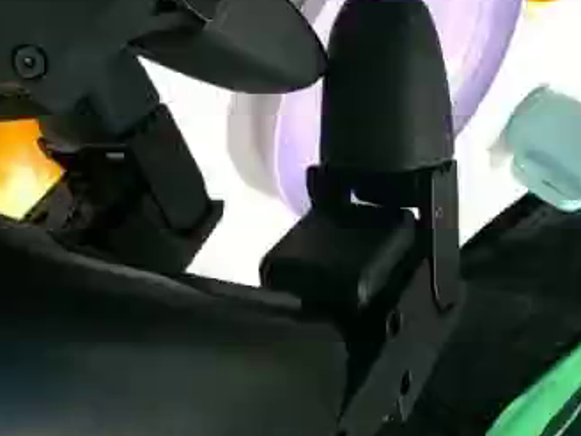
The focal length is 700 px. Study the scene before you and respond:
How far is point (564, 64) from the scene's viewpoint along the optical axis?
56.5cm

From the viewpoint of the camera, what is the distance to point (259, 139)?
0.35 metres

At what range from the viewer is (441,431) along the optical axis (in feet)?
2.91

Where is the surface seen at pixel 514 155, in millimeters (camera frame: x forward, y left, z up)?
(563, -186, 52)

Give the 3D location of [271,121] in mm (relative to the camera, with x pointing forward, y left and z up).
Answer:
(316, 8, 44)

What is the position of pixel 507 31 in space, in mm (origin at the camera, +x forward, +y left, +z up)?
(406, -132, 114)

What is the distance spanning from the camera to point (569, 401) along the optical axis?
106.2 centimetres

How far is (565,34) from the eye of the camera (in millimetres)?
532

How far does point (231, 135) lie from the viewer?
1.090ft

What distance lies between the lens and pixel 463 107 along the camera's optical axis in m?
0.43

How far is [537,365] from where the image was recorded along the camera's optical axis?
3.025ft

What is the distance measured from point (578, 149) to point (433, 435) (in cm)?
49.5

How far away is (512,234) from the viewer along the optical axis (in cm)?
104.4
